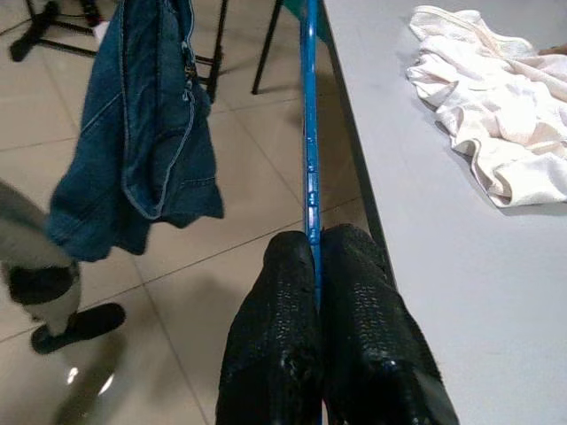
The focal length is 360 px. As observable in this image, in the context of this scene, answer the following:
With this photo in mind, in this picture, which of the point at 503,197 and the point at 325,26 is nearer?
the point at 503,197

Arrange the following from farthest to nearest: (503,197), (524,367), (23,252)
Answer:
1. (23,252)
2. (503,197)
3. (524,367)

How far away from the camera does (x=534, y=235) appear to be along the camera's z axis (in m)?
0.31

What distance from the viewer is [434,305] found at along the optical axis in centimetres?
23.9

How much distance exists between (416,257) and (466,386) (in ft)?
0.29

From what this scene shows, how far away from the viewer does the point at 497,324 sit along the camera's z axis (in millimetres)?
243

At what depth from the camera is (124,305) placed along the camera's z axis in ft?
2.75

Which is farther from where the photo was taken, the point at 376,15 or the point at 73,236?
the point at 376,15

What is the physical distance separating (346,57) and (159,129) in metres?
0.23

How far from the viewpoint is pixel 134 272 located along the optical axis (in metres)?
0.89

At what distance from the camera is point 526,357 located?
232 millimetres

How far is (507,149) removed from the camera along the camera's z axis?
0.35 metres

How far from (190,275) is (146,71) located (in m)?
0.67

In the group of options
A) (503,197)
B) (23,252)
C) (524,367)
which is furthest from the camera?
(23,252)

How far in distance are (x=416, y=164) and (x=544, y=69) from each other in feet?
0.79

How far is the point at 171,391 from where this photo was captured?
0.76 m

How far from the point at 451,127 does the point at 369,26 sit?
0.704 ft

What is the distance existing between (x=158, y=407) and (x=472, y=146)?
76.5 centimetres

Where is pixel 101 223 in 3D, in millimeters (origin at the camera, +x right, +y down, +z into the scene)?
(-202, 15, 392)

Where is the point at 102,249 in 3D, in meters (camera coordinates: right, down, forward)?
(-0.215, 0.047, 0.419)

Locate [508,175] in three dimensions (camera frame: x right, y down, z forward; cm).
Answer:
(20.6, -3.2, 32.1)

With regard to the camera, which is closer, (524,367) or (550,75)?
(524,367)

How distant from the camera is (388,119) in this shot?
35.9 cm
